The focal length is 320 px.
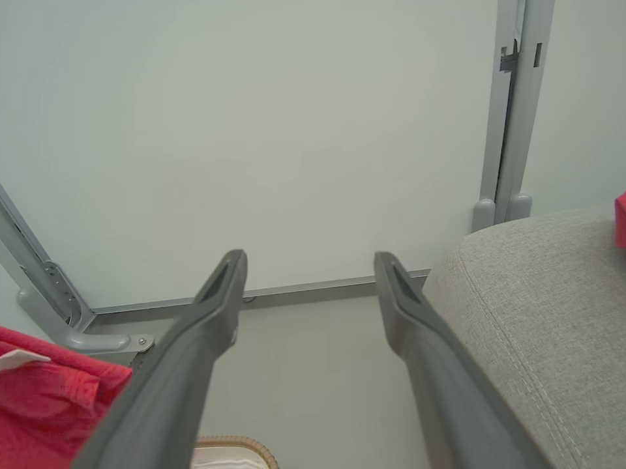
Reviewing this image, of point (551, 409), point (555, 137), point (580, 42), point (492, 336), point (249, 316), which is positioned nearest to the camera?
point (551, 409)

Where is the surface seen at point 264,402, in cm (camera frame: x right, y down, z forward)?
(-9.1, 31.7, 59.7)

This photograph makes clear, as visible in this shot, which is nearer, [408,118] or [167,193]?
[408,118]

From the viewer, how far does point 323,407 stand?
0.574m

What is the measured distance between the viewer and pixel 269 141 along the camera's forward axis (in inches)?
22.48

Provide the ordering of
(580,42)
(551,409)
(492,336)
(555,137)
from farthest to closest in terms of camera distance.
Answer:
(555,137)
(580,42)
(492,336)
(551,409)

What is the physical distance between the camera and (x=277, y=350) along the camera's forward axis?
0.694 metres

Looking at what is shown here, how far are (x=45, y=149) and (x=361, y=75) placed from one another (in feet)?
1.951

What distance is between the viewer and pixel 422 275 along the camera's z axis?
73.1 centimetres

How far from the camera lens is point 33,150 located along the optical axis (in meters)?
0.571

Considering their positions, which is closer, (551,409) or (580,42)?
(551,409)

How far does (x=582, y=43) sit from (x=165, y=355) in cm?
69.6

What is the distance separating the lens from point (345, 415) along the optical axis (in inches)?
21.88

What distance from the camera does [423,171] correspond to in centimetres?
60.2

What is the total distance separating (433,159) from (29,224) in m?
0.851

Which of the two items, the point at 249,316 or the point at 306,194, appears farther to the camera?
the point at 249,316

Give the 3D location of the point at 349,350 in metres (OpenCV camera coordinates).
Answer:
(0.075, 0.240, 0.665)

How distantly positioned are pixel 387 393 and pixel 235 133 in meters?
0.538

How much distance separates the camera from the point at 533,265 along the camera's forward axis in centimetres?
30.4

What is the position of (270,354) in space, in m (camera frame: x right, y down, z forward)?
(-0.091, 0.259, 0.691)

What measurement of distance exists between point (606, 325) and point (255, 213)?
541mm

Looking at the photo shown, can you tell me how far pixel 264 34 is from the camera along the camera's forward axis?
483 mm

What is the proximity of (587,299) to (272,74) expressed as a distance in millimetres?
493
